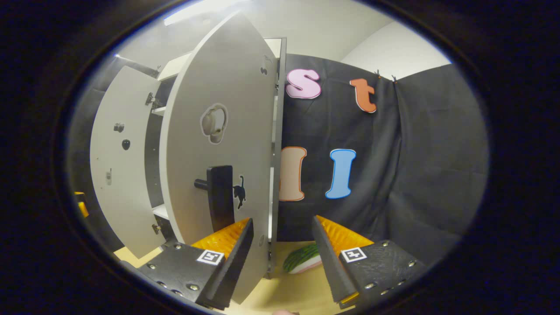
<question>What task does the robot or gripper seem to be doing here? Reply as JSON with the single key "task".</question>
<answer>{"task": "opening or closing a cabinet door"}</answer>
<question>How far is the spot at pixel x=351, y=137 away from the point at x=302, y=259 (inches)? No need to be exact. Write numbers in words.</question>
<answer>twenty-nine inches</answer>
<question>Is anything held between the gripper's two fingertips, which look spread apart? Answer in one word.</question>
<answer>No</answer>
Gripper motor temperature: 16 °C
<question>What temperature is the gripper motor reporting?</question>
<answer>16 °C</answer>
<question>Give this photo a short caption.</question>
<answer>Gripper facing an open cabinet door</answer>
